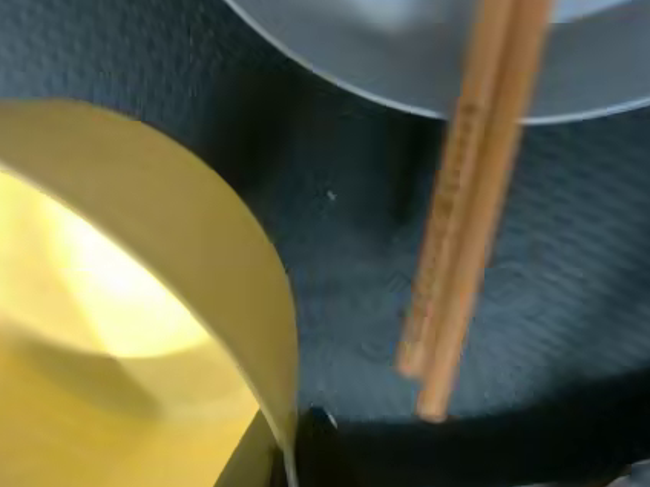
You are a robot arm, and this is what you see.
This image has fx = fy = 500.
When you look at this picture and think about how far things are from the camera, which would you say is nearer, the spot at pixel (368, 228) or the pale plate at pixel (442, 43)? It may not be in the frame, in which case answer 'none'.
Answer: pale plate at pixel (442, 43)
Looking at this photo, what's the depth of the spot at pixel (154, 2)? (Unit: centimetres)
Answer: 12.7
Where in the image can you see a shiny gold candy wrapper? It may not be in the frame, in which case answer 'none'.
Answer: none
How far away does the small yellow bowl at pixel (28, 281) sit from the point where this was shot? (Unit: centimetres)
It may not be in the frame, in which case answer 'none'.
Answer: 12.6
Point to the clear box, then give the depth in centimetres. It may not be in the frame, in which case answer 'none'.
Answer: none
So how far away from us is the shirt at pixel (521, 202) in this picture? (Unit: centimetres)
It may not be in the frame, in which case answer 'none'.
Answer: none
